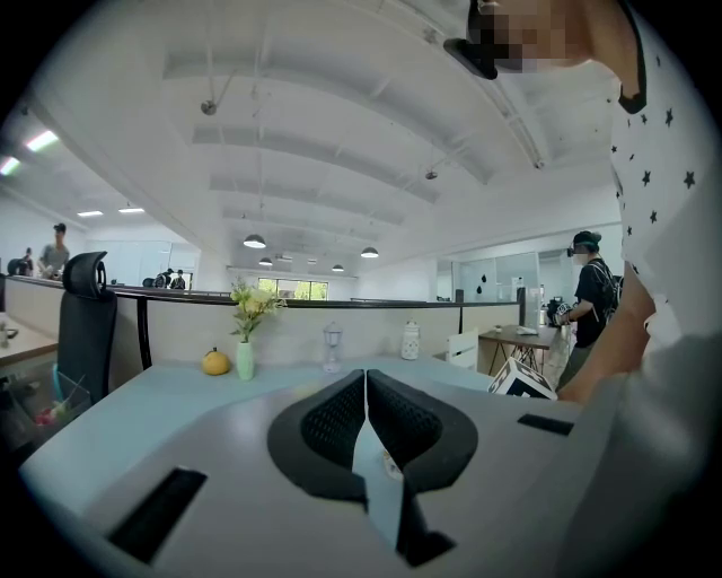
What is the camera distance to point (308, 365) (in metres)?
0.63

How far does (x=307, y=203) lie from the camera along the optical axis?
13.584ft

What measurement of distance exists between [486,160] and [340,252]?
190.10 inches

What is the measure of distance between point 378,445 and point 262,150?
13.005ft

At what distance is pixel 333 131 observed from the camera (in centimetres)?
224.0

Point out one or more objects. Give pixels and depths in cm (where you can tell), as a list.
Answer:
- yellow fruit (214, 362): 42.9 cm
- person (588, 295)

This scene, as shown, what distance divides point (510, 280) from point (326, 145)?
5.51 metres

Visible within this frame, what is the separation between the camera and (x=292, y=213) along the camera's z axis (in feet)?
15.07

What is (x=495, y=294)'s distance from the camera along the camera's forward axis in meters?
4.25

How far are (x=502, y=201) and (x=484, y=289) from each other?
279.6 centimetres

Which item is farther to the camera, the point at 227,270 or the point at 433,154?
the point at 227,270

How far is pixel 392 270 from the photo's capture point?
17.590 ft

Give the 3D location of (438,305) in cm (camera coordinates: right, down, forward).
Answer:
(50.4, 11.7, 107.4)

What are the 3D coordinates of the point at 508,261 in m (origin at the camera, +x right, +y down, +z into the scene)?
(4.108, -0.748, 3.919)

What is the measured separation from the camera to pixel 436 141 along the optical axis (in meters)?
2.13

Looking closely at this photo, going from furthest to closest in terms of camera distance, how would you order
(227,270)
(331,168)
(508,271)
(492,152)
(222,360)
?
1. (227,270)
2. (508,271)
3. (331,168)
4. (492,152)
5. (222,360)

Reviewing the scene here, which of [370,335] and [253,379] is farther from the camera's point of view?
[370,335]

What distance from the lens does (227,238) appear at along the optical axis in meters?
4.35
